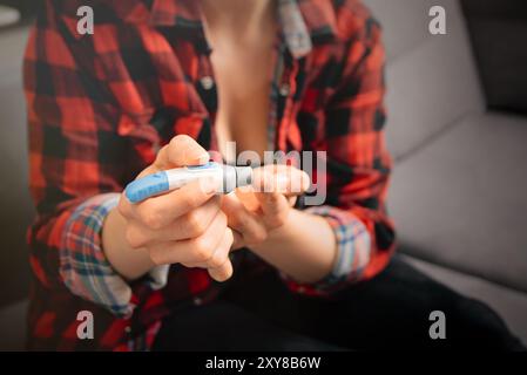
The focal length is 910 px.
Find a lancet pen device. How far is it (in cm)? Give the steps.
Position in the image: (187, 177)
Edge pixels: (125, 189), (251, 171)
Span in pixels = sqrt((251 - 125)**2 + (189 - 171)**2) = 127 px
Real span ~ 9.7 cm
Distance from the camera = focal length * real span / span in pixels = 910 * 9.7 / 127 = 69.5 cm
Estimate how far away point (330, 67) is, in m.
0.999
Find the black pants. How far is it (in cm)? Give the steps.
Position in the image: (337, 316)
Edge pixels: (164, 320), (495, 316)
Span in pixels = sqrt((495 - 164)**2 + (320 - 316)**2) = 331 px
Real span ~ 36.7 cm
Distance from the camera = focal length * real span / span in pixels = 910 * 36.7 / 331 = 100.9 cm
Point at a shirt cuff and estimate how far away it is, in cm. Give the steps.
Position in the image: (94, 260)
Edge pixels: (75, 209), (122, 315)
Span in pixels = sqrt((122 - 75)**2 + (315 - 209)**2) = 116 px
Real span ~ 11.0 cm
Distance from the camera = focal length * real span / span in pixels = 910 * 11.0 / 116 = 86.3 cm
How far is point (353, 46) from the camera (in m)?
0.999
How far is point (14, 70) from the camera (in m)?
0.986
